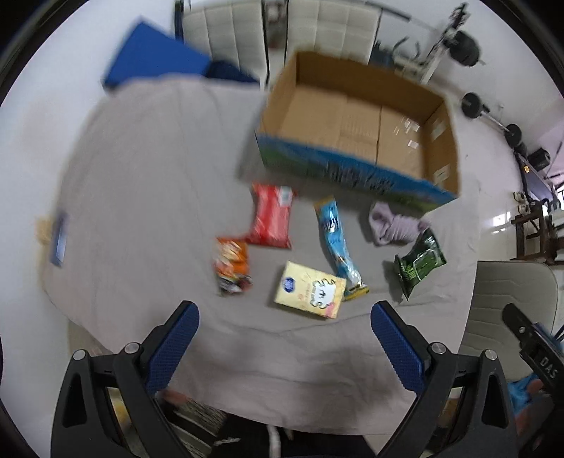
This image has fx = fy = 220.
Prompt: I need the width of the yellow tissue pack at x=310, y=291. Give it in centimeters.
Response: Maybe 5.7cm.

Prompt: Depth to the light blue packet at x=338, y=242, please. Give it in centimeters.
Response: The light blue packet at x=338, y=242 sits about 29.5cm away.

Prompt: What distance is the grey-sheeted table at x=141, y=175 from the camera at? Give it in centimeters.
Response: I'd estimate 32.8cm.

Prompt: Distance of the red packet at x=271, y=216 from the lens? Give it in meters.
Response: Maybe 0.302m.

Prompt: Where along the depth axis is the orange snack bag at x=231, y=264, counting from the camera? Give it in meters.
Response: 0.293m.

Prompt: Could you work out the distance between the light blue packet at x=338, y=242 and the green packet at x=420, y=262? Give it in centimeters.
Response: Estimated: 13.1cm.

